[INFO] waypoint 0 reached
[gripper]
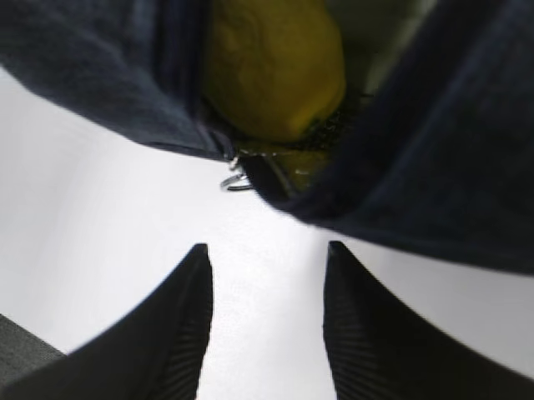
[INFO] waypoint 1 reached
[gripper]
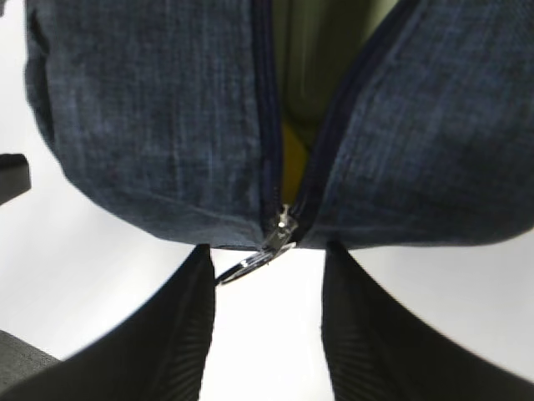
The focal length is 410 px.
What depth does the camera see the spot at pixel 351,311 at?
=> 84 mm
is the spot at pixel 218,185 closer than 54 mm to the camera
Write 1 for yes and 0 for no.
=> 0
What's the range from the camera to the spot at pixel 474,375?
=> 61 mm
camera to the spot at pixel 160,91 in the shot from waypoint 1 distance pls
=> 93 mm
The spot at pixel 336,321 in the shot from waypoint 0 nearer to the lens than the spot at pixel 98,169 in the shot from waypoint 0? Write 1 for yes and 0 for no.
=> 1
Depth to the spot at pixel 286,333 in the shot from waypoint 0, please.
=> 217 mm
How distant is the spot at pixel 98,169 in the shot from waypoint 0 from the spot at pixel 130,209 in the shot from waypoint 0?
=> 33 mm
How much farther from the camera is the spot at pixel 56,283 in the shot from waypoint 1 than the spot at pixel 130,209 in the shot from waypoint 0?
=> 67 mm
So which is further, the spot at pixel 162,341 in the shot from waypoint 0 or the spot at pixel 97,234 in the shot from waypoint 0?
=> the spot at pixel 97,234 in the shot from waypoint 0
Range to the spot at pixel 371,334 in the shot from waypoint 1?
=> 74 mm
